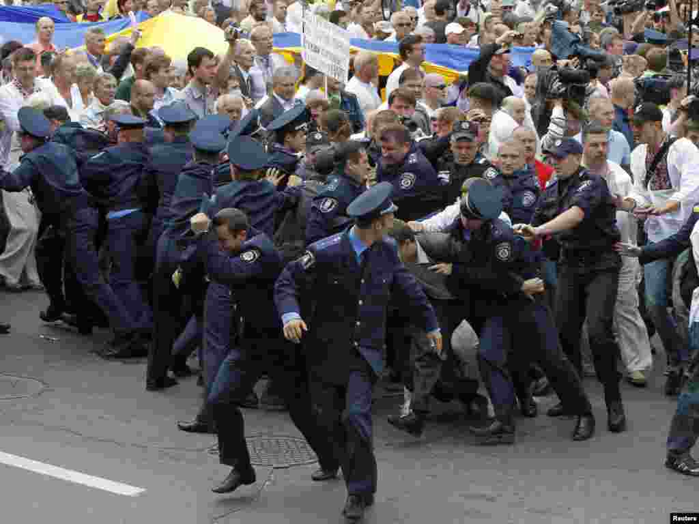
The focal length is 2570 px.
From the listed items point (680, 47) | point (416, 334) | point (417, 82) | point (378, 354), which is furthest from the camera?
point (680, 47)

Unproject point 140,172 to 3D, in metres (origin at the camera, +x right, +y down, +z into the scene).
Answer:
(-1.75, -0.74, 21.48)

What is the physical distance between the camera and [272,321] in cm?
1541

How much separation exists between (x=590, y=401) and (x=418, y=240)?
7.35ft

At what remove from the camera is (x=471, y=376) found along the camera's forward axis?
62.5 feet

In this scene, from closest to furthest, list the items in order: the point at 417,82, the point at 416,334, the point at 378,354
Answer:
the point at 378,354
the point at 416,334
the point at 417,82

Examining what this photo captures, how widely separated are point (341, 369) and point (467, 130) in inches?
188

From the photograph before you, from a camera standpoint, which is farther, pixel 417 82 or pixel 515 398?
pixel 417 82

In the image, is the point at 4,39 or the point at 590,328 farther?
the point at 4,39

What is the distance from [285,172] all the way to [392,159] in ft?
2.66

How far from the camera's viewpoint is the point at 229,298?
17.5 metres

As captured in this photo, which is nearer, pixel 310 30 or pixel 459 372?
pixel 459 372

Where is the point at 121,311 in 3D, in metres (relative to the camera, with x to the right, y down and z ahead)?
(-1.93, 0.42, 21.80)

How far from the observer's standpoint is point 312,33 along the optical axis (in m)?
25.5

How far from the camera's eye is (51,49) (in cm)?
3064

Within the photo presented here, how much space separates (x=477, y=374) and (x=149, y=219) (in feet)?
10.7

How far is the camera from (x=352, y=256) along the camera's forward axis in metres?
15.1

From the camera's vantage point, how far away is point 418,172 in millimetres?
19406

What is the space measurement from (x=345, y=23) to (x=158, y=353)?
15576mm

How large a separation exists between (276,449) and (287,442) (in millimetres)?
319

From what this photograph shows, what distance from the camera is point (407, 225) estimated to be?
18.0 meters

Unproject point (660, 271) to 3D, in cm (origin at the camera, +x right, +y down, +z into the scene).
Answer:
(246, 7, 2034)

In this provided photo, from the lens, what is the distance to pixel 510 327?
17.9 metres
